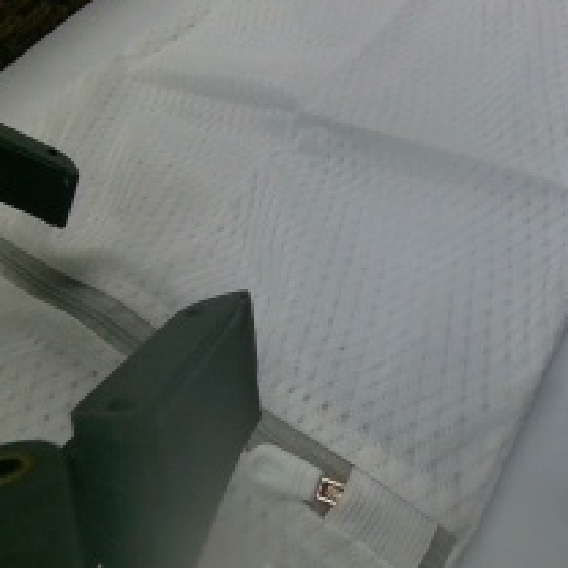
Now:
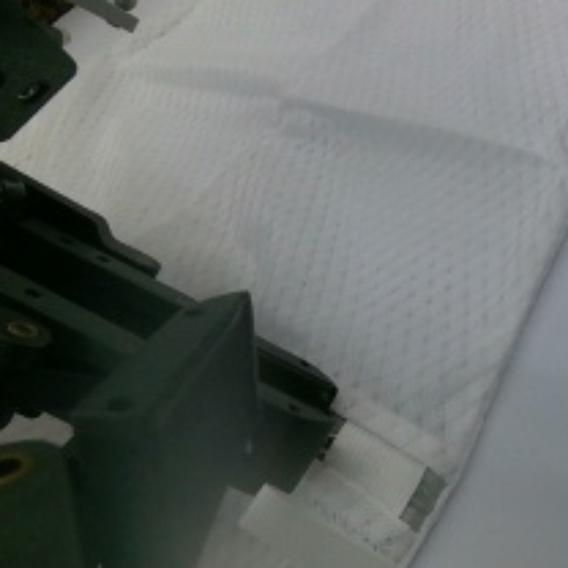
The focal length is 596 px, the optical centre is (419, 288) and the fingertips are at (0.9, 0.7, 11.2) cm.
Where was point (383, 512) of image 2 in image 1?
out of view
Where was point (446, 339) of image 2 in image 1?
[465, 378]
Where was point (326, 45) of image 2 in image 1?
[345, 58]
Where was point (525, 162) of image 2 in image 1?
[553, 193]
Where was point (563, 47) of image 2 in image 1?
out of view
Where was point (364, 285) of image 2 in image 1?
[378, 314]
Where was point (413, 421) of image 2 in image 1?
[426, 472]
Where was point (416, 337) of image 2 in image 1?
[433, 375]
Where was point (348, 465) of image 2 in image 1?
[355, 522]
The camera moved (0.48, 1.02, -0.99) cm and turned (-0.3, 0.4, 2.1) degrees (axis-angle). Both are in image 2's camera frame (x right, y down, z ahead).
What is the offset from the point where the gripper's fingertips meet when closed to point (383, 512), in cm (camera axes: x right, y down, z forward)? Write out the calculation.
Same point in image 1: out of view, so can't triangulate
Estimated depth ≈ 15.6 cm
Right of the camera = (x - centre x) × depth / focal length = (383 - 419) × 15.6 / 596 = -0.9 cm
Down from the camera = (y - centre y) × depth / focal length = (512 - 288) × 15.6 / 596 = 5.9 cm
From the fingertips = (right, down, depth) - fingertips = (-0.9, 5.9, 15.6) - (0.9, 0.7, 11.2) = (-1.8, 5.2, 4.4) cm
Between the fingers? no
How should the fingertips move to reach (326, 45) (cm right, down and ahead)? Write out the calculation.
Same point in image 1: (345, 58)
Lens distortion: small, but the point shifts too little to triangulate reliably
Estimated depth ≈ 30.0 cm
Right of the camera ≈ -4.7 cm
Down from the camera ≈ -12.4 cm
From the fingertips = (right, down, depth) - fingertips = (-4.7, -12.4, 30.0) - (0.9, 0.7, 11.2) = (-5.6, -13.1, 18.8) cm
Between the fingers? no
